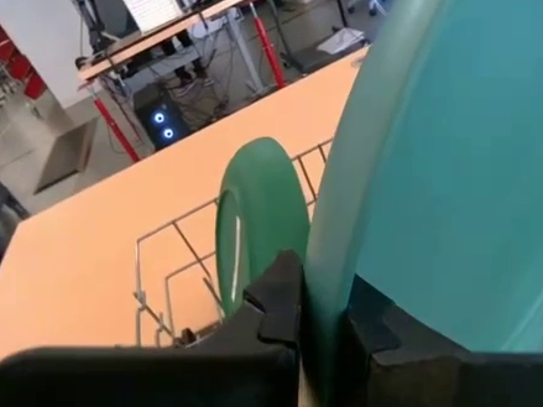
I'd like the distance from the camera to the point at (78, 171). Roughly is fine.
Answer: 3.5 m
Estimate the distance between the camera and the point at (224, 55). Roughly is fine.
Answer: 3.1 m
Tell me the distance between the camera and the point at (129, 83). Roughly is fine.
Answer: 2.8 m
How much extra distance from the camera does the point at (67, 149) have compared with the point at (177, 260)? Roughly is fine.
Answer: 3.4 m
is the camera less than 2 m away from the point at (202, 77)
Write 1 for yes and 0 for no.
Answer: 0
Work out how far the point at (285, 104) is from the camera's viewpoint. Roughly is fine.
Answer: 1.1 m
